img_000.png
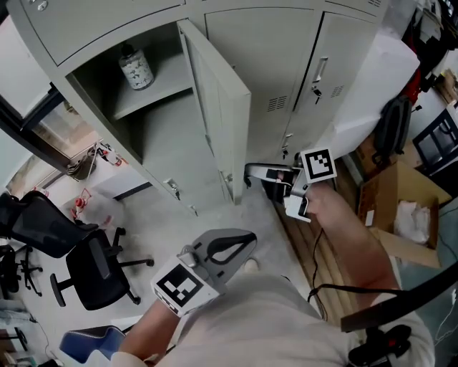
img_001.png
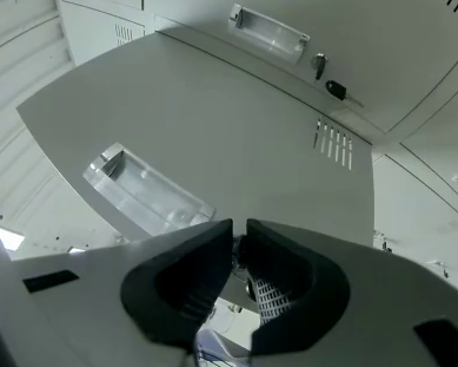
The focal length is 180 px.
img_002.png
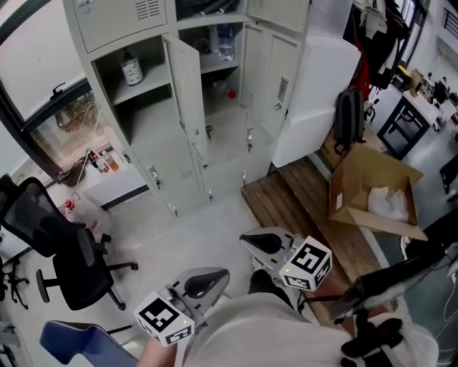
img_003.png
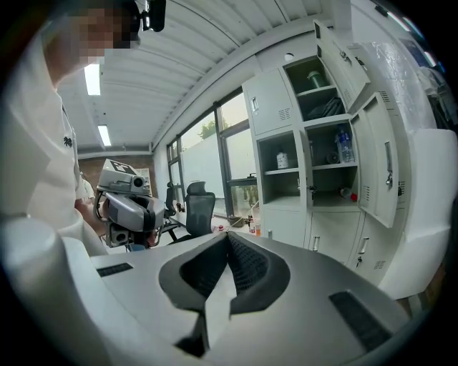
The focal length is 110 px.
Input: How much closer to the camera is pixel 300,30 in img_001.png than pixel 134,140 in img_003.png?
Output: 275.6 cm
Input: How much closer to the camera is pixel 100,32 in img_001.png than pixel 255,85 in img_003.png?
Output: 31.0 cm
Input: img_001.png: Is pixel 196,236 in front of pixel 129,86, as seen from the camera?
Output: yes
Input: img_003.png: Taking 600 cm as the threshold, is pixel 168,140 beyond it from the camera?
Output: no
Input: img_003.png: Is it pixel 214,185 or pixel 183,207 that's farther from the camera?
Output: pixel 183,207
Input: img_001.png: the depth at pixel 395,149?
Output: 20.5 cm
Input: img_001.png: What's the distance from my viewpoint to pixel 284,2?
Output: 12.5 cm
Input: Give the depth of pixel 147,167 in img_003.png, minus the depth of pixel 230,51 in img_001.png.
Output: 341.0 cm
